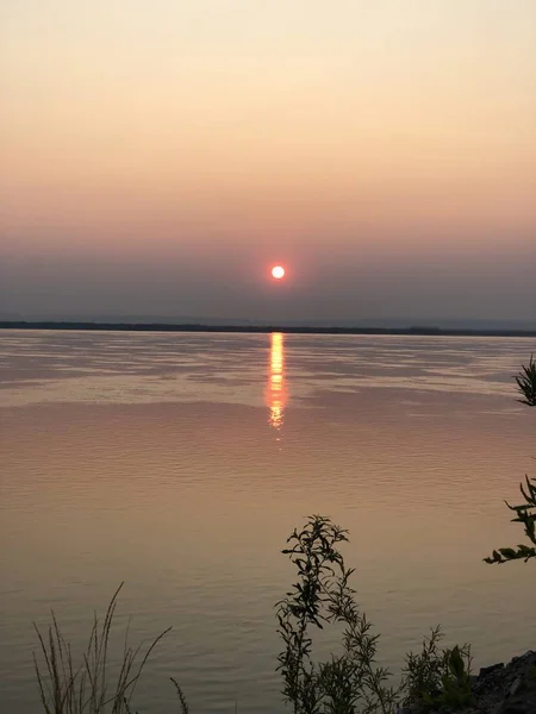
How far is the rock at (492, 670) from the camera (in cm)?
883.6
